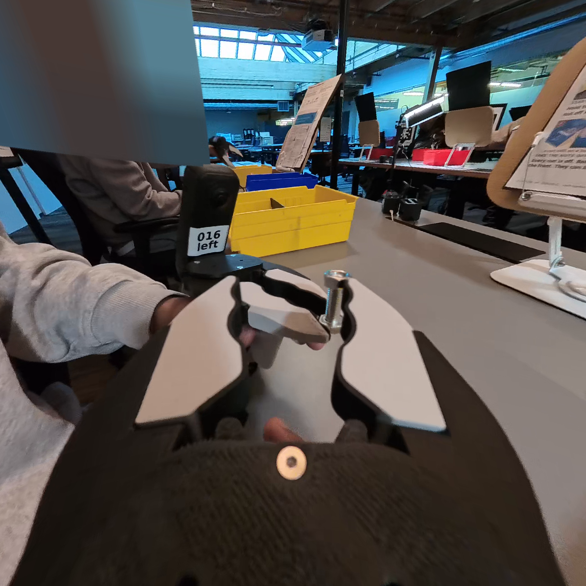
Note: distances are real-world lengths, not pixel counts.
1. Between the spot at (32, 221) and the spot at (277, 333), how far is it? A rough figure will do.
It's about 94 centimetres.
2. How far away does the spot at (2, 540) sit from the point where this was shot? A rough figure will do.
That's 14 centimetres.
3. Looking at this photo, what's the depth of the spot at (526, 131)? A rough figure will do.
I'd estimate 36 centimetres.
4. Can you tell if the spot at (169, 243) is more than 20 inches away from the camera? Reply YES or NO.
YES
